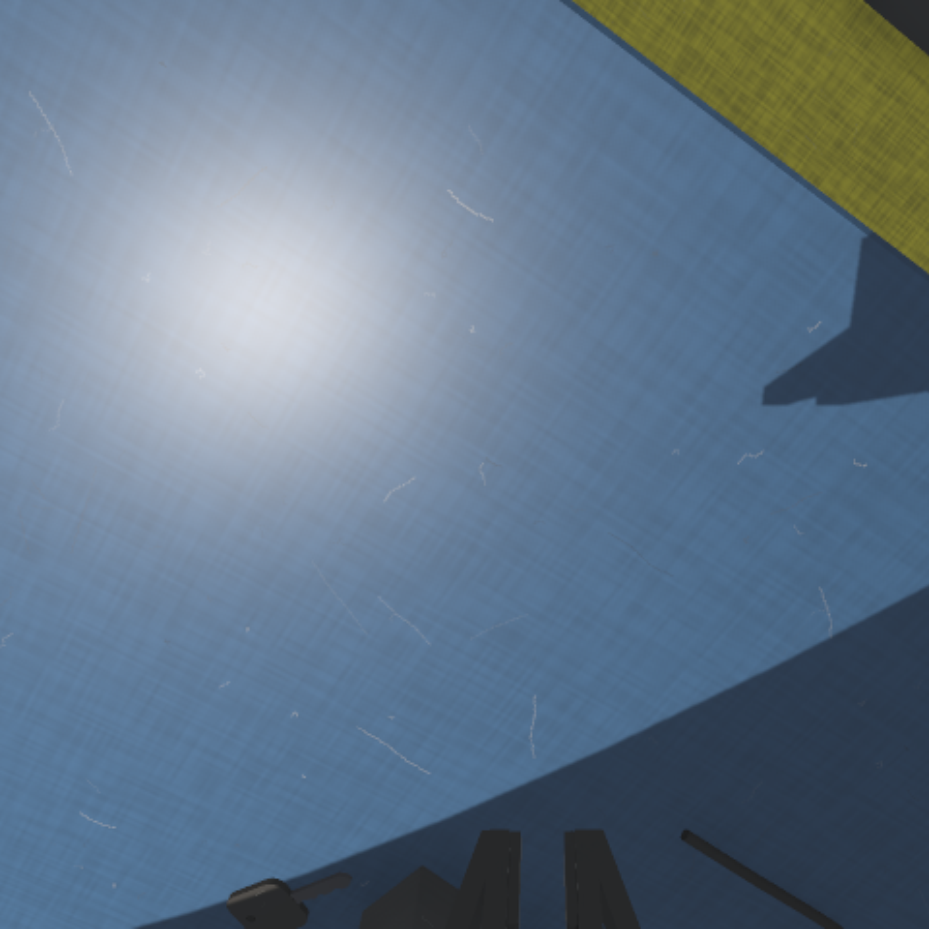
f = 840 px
Question: How far left or right, up or down, and forward or back must the fingertips move to reach the key? Use a full sentence.
Answer: Seen from the gripper's frame, the fingertips reach the key by moving 10.8 centimeters to the left, 18.9 centimeters down and 14.7 centimeters forward.

Question: what correction lines the end effector up with the point at (715, 173)? horizontal and vertical
Use a full sentence.
Answer: Centering the claw on the point at (715, 173) means moving it 4.9 centimeters to the right and 9.4 centimeters up.

Question: Is it an upward or downward move in the gripper's image to point at the point at (82, 250)? Use a full sentence.
Answer: For the fingers to point right at the point at (82, 250), the wrist-cam view says move up.

Question: I need to center on the point at (82, 250). Shift left or right? Use a full sentence.
Answer: The side of the gripper that the point at (82, 250) is on is the left.

